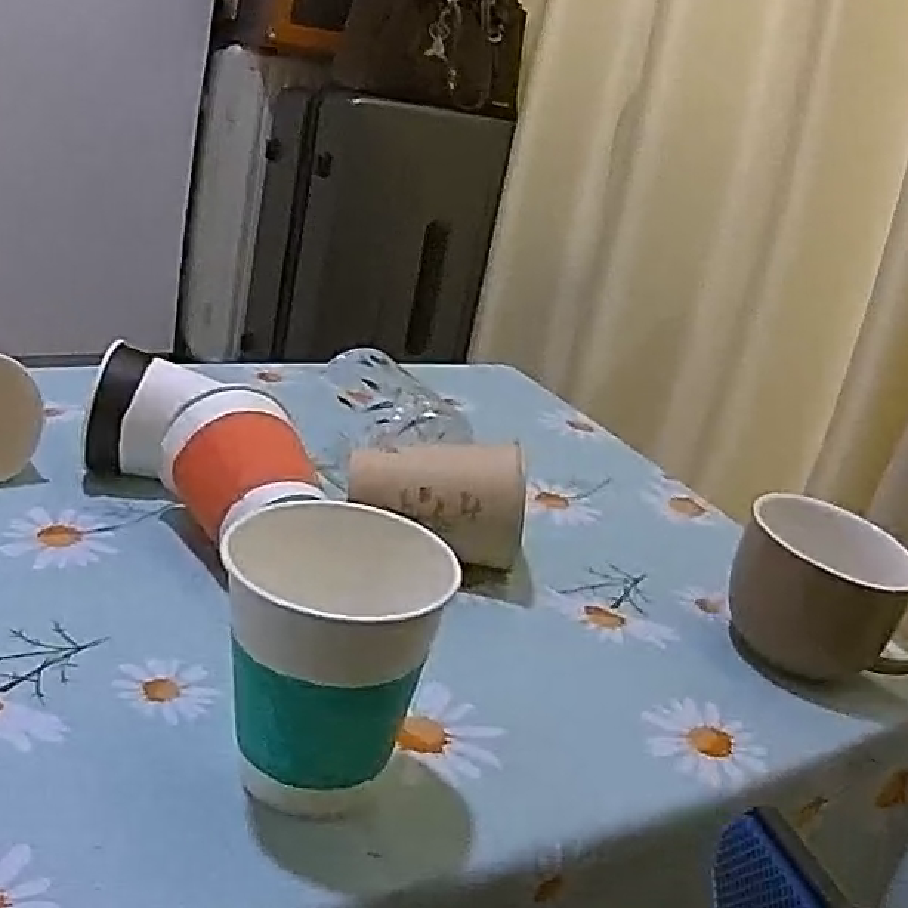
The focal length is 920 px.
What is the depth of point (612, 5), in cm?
118.1
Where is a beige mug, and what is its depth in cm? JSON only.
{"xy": [824, 587], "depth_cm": 39.7}
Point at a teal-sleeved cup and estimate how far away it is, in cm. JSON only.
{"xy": [331, 682], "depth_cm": 27.2}
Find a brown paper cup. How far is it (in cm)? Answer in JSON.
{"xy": [463, 494], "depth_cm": 44.5}
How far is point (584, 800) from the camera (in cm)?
33.7
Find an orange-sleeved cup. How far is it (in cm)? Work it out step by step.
Position in the image: (232, 454)
Edge pixels: (169, 487), (294, 430)
Apparent size = √((294 − 169)² + (487 − 430)²) = 137 px
Real size ≈ 6.8 cm
Distance = focal length × real size ÷ apparent size = 920 × 6.8 ÷ 137 = 45.7 cm
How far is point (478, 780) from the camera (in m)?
0.34
